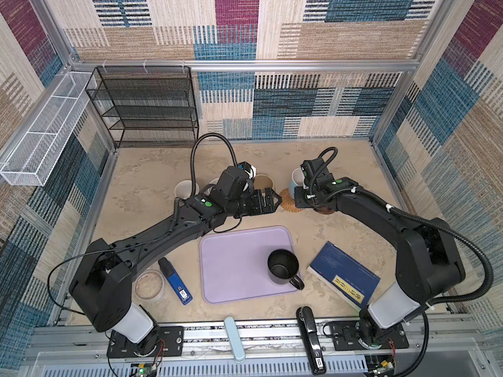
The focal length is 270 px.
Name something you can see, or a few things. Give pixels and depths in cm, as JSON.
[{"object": "blue hardcover book", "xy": [336, 269], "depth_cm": 85.9}, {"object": "blue black stapler", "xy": [183, 288], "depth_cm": 80.0}, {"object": "black stapler on rail", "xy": [304, 314], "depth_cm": 74.3}, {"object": "clear tape roll", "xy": [149, 284], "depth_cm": 85.0}]
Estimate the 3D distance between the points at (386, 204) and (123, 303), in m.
0.508
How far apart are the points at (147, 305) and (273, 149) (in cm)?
75.3
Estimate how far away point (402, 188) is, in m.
1.087
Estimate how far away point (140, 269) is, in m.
0.468
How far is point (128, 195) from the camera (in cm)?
105.3
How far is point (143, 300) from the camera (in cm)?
81.0
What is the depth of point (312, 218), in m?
0.990
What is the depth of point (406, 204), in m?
1.062
